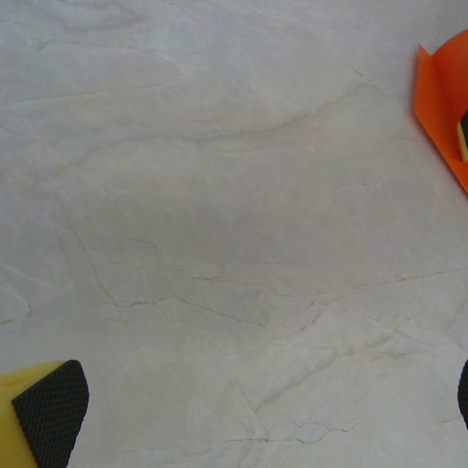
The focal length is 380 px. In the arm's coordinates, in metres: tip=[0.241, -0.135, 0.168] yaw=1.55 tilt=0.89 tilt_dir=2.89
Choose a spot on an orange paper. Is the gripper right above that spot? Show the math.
Orange paper: pixel (452, 75)
Spot straight below the gripper: (201, 390)
Gap right in the image ≈ 0.204 m
Gap up in the image ≈ 0.259 m
Image right, in the arm's axes = (cos(yaw), sin(yaw)) = (cos(1.55), sin(1.55)) = (0.021, 1.000)
Image up, in the arm's axes = (-sin(yaw), cos(yaw)) = (-1.000, 0.021)
Move = gap right * image right + gap up * image up = 0.204 * (0.021, 1.000) + 0.259 * (-1.000, 0.021) = (-0.255, 0.209) m
Target = tip + move = (0.241, -0.135) + (-0.255, 0.209) = (-0.014, 0.074) m
Length of the move = sqrt((-0.255)^2 + 0.209^2) = 0.330 m
Lined up (within 0.02 m)? 0.330 >= 0.02, so no
